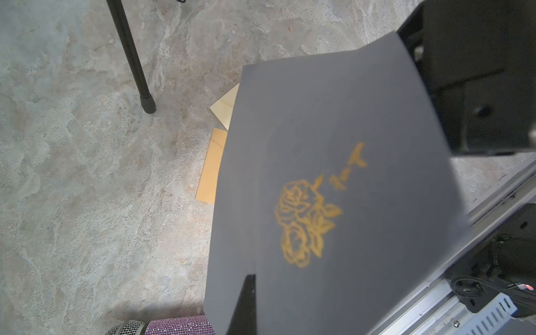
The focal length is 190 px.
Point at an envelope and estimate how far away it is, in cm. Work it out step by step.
Location: (205, 194)
Opposite edges: (204, 201), (222, 130)
Apparent span = sqrt((222 - 204)^2 + (201 - 130)^2) = 73 px
Real span: about 10.6 cm
Depth = focal length * real span / apparent span = 190 * 10.6 / 73 = 27.6 cm
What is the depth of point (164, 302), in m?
0.270
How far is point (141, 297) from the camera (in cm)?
26.8
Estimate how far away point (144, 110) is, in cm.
28.3
